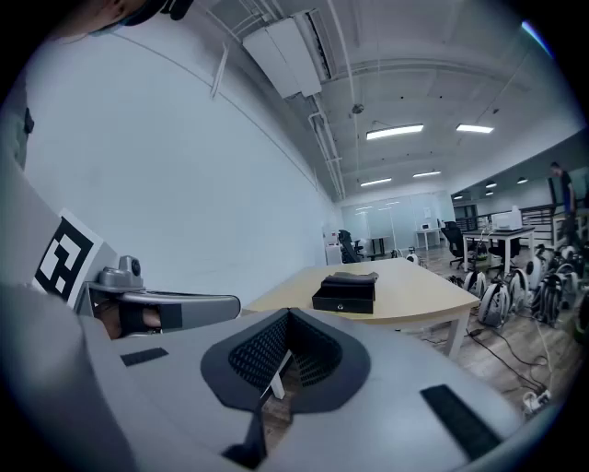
Distance (the point at <167, 237>, the box @ <345, 294>) (meters)	0.761
depth of the box @ <345, 294> (meters)	0.572
depth to the point at <297, 221> (meters)	1.608
viewer distance to the point at <167, 237> (meters)	0.410
